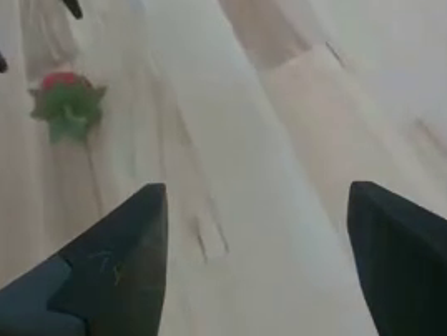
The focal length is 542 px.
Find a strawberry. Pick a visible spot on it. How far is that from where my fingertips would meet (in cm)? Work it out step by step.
Where the fingertips would meet: pixel (258, 202), depth ≈ 10.9 cm
Strawberry: pixel (69, 102), depth ≈ 28.5 cm
Ahead = object depth - fingertip depth = 28.5 - 10.9 = 17.6 cm
Right of the fingertips ≈ -8.3 cm
Down from the fingertips ≈ -2.3 cm
Distance = √(ahead² + right² + down²) = √(17.6² + (-8.3)² + (-2.3)²) = 19.6 cm
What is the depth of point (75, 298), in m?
0.062
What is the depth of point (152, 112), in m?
0.290
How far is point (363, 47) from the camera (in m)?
0.262
